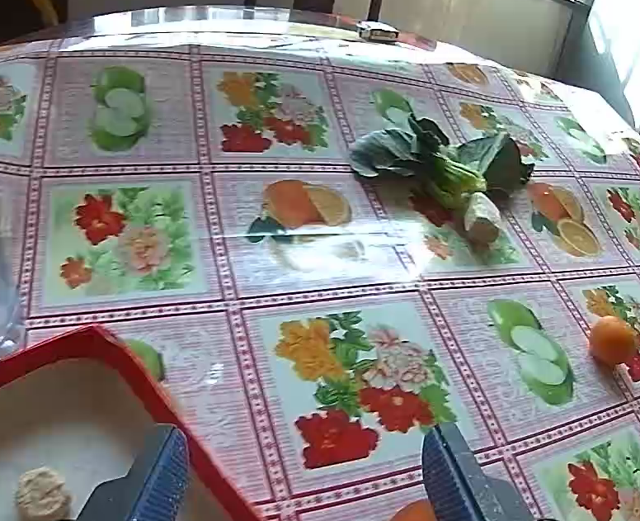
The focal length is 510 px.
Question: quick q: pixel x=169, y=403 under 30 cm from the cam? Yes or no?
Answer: Yes

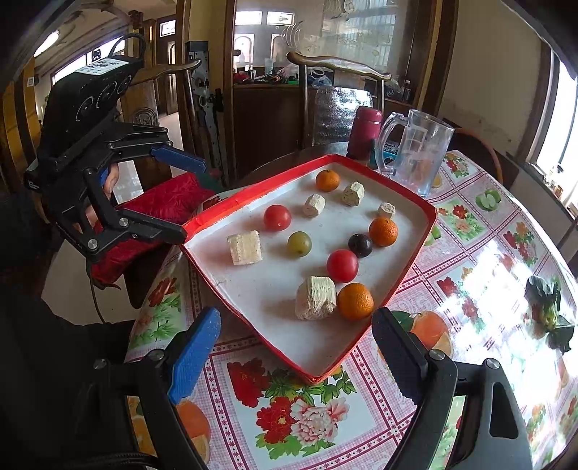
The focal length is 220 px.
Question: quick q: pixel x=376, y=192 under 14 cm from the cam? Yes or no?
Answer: No

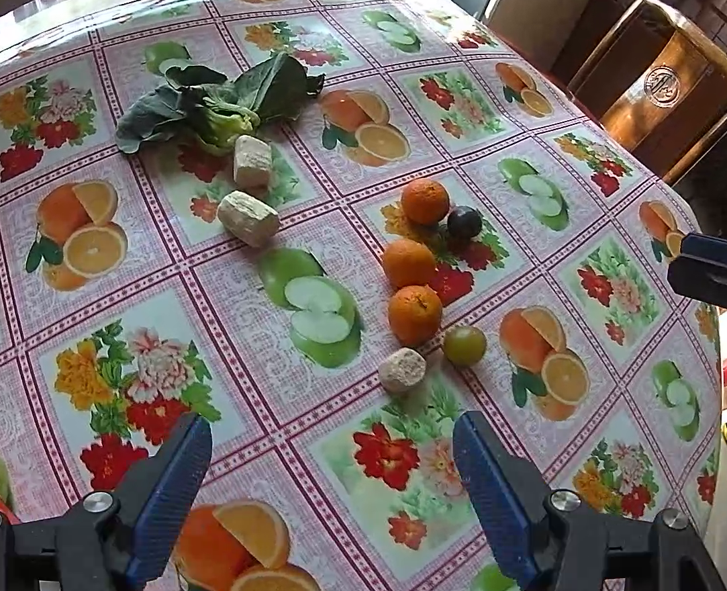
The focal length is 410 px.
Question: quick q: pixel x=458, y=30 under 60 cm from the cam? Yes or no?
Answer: Yes

